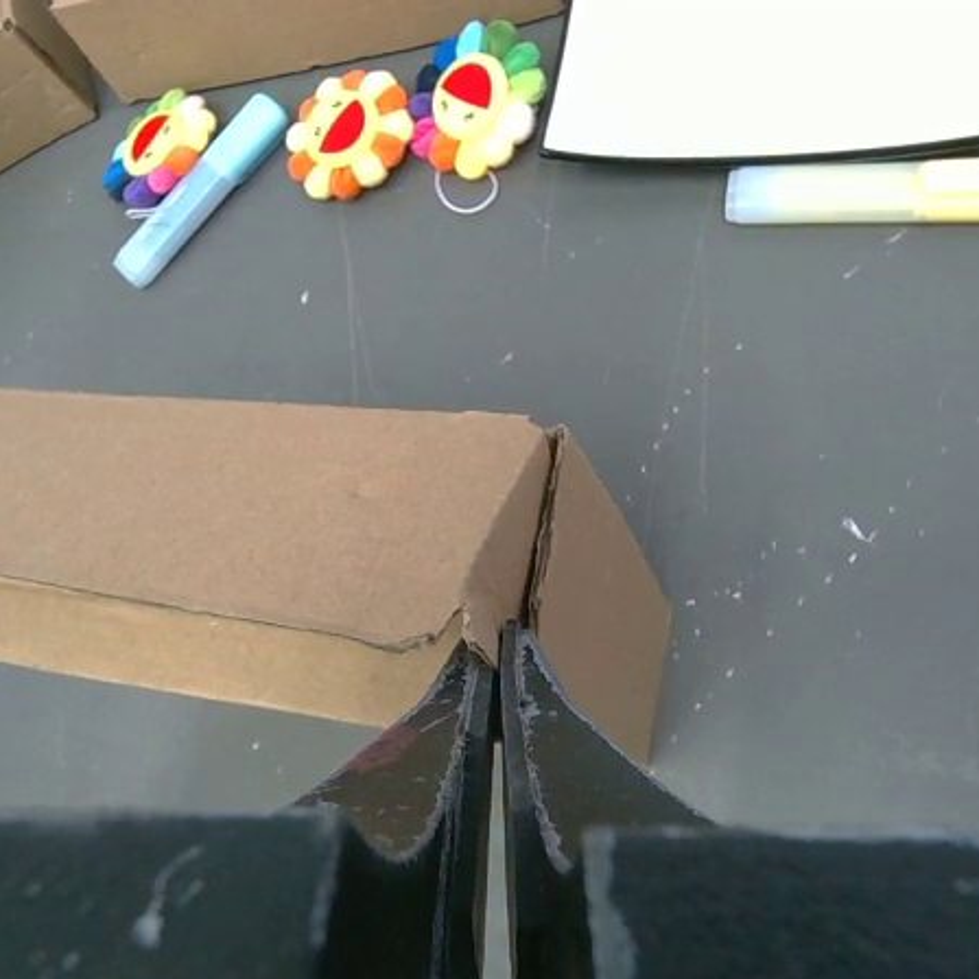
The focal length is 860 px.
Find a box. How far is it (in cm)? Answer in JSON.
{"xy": [296, 558], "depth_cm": 15.6}
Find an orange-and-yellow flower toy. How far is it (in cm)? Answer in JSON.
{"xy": [350, 136], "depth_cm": 40.7}
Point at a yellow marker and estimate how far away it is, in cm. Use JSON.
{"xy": [975, 186], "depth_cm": 31.7}
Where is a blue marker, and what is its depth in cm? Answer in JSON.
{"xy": [239, 151], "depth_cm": 43.0}
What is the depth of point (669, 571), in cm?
33.0
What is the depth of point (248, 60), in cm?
44.7
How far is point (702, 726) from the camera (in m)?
0.312
